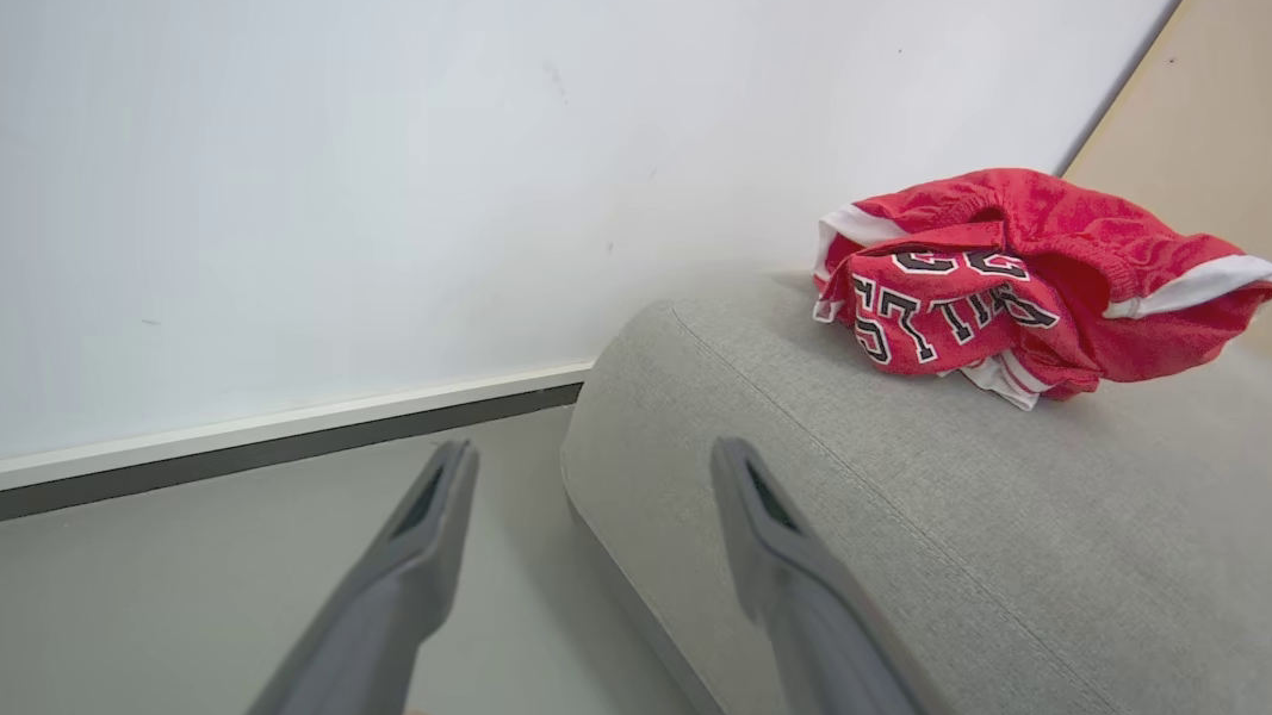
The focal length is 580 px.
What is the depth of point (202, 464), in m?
0.609
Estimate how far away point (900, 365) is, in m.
0.417
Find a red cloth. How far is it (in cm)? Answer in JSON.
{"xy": [1001, 274], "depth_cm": 37.2}
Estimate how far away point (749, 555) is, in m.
0.086
